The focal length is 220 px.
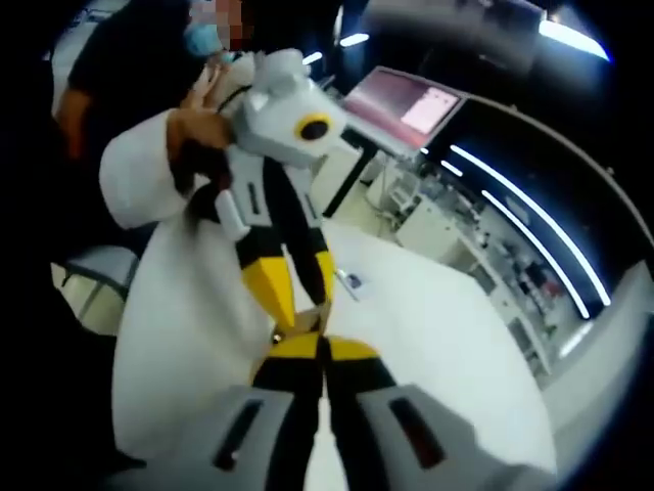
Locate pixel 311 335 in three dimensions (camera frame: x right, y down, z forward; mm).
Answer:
(-8, 54, 117)

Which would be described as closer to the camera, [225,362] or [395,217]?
[225,362]

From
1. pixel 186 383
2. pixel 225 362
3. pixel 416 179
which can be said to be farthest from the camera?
pixel 416 179

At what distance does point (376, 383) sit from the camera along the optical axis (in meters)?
0.063

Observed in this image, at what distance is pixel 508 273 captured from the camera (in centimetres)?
316.4

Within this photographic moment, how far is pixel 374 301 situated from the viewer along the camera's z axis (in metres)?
0.284

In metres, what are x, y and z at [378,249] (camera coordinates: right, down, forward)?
(0.109, 0.013, 0.429)

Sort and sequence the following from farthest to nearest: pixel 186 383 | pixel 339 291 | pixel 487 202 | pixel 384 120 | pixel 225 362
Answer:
pixel 487 202
pixel 384 120
pixel 339 291
pixel 225 362
pixel 186 383

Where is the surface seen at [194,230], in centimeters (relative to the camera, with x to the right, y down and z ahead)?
(-14.1, -1.3, 20.0)

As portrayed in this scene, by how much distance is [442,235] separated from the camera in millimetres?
2420

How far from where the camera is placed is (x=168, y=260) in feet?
0.509

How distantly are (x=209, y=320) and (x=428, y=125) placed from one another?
0.553 m

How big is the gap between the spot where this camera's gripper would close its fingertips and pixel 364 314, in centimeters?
13.4

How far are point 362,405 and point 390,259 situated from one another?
0.400 metres

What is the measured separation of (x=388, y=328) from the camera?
254 mm

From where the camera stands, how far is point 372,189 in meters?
3.725

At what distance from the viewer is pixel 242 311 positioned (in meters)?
0.168

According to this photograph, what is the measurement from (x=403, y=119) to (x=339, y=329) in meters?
0.512

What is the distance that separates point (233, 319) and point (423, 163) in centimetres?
549.6

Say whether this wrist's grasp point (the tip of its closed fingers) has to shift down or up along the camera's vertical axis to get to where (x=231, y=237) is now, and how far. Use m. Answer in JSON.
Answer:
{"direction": "up", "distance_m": 0.058}

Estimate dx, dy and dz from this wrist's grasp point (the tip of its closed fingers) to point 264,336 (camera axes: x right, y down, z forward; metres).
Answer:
(-0.062, 0.022, 0.033)

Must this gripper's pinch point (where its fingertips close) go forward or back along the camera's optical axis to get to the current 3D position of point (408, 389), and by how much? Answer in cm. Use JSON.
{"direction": "back", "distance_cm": 7.3}

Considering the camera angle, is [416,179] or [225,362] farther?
[416,179]

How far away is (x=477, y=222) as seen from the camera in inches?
150.71

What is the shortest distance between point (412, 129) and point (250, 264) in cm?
49.8

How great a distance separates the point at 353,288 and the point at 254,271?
17.9cm
